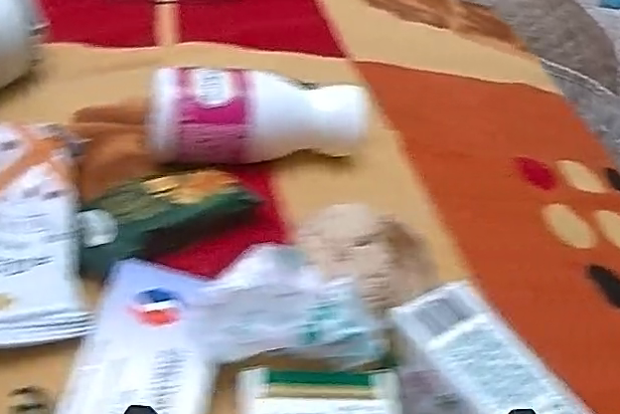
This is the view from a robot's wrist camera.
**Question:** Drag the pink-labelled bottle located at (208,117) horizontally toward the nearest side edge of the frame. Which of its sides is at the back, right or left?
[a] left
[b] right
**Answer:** b

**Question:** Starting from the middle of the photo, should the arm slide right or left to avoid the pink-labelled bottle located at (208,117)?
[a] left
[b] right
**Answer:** b

